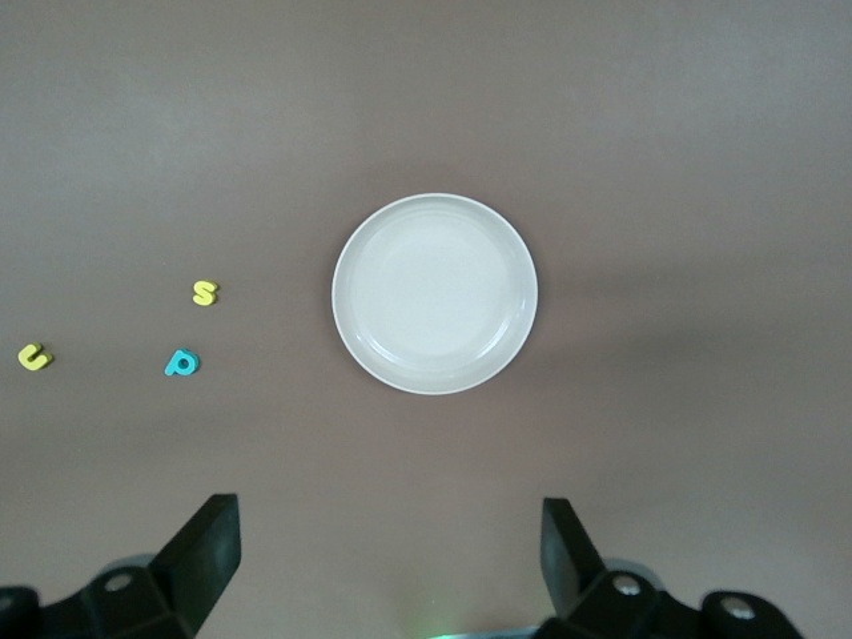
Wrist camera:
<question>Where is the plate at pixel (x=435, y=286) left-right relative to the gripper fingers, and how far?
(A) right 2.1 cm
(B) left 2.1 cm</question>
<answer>A</answer>
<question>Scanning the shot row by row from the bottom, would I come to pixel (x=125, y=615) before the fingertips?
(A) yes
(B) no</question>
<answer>A</answer>
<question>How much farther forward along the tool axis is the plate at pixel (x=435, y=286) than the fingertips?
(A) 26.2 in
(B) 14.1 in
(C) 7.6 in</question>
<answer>B</answer>
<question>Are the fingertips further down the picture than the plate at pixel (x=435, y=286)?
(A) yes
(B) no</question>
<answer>A</answer>
